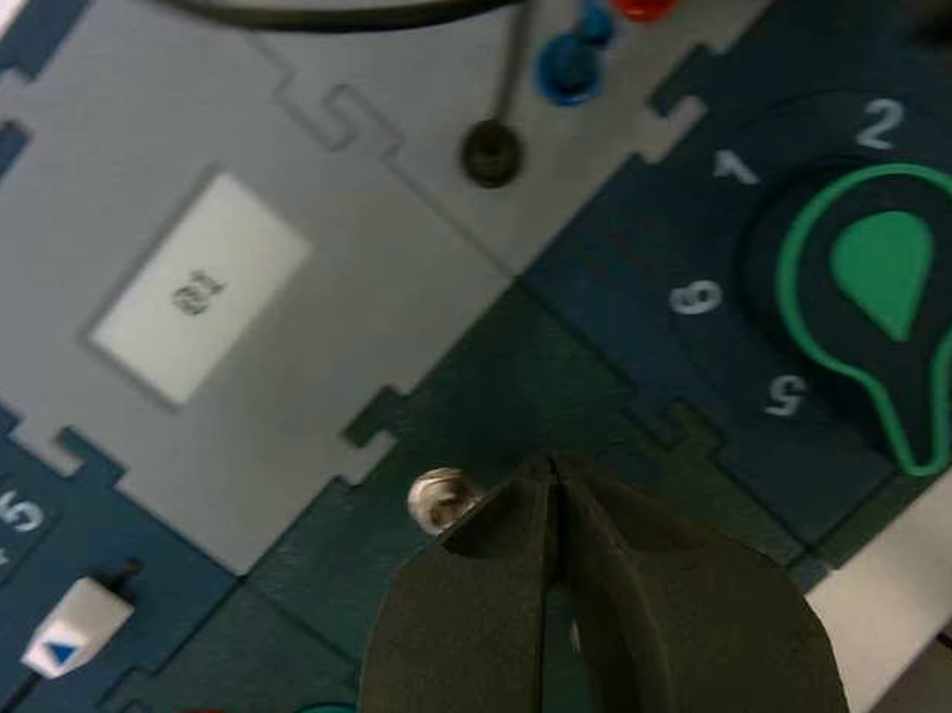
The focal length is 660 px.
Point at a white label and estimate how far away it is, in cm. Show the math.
Pixel: (231, 253)
Opposite edges: (135, 373), (266, 209)
Span in the image = √((266 − 135)² + (373 − 209)²) = 210 px
True span ≈ 4.9 cm
Depth = focal length × true span ÷ span in the image = 660 × 4.9 ÷ 210 = 15.4 cm
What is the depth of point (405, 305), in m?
0.15
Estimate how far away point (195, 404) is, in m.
0.15
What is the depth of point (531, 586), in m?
0.08
